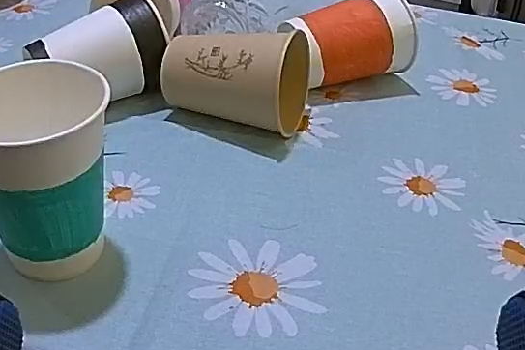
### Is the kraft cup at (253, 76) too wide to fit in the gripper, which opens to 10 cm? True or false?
False.

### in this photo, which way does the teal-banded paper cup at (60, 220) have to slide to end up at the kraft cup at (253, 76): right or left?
right

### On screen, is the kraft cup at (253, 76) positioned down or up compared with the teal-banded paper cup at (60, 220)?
up

